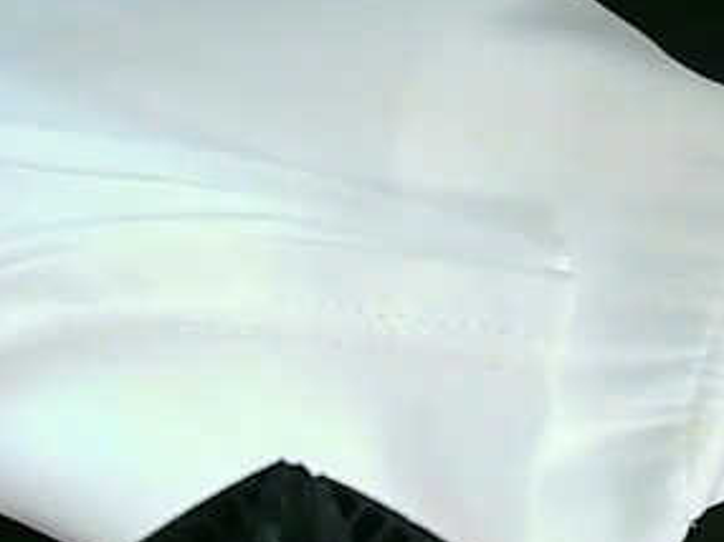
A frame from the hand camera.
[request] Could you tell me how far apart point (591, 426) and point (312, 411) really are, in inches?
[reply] About 2.1 in
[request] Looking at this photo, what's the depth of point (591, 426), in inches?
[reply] About 8.3 in
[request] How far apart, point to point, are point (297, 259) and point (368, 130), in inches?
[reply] About 1.0 in
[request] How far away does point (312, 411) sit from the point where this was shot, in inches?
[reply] About 7.9 in
